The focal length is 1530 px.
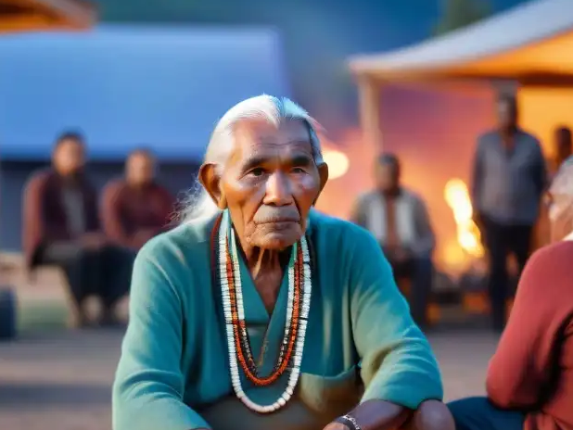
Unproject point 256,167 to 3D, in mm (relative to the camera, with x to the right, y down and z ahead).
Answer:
(-78, -124, 3971)

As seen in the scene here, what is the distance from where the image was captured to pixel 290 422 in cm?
413

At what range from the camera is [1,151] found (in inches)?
1044

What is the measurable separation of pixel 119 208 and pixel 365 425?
9.88 meters

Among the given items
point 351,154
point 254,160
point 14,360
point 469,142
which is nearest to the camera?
point 254,160

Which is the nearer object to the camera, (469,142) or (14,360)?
(14,360)

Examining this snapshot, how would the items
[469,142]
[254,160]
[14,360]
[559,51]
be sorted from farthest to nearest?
[469,142] > [559,51] > [14,360] > [254,160]

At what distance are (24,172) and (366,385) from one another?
21556 mm

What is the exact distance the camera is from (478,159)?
1270cm

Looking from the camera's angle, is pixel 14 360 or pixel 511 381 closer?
pixel 511 381

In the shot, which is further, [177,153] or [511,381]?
[177,153]

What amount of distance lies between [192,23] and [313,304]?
211 ft

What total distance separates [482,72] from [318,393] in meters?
12.8

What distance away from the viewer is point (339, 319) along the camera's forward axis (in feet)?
13.7

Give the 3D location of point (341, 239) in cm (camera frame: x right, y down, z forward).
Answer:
(15, 7, 424)

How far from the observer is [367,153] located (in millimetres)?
15865

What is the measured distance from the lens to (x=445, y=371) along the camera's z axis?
9.84m

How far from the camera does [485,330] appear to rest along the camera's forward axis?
13078 mm

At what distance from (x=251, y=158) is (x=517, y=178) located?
342 inches

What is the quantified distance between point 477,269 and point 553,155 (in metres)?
3.05

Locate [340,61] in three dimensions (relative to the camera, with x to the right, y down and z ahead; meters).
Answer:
(2.39, -6.76, 67.50)

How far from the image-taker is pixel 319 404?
13.6ft

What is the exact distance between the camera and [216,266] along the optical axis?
13.8 ft
